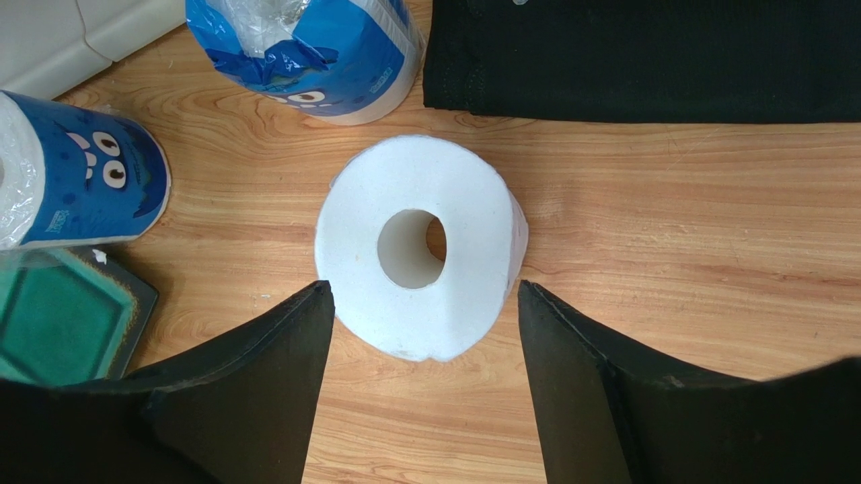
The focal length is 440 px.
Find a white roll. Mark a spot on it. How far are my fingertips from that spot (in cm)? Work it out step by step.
Where the fingertips would meet: pixel (423, 290), depth: about 14.9 cm
White roll: pixel (420, 303), depth: about 21.7 cm
Forward = object depth - fingertip depth = 21.7 - 14.9 = 6.8 cm
Right of the fingertips: about -0.2 cm
Down from the fingertips: about 1.4 cm
Distance = sqrt(forward^2 + right^2 + down^2) = sqrt(6.8^2 + (-0.2)^2 + 1.4^2) = 6.9 cm
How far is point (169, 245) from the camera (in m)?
0.388
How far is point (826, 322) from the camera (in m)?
0.275
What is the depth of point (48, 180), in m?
0.285
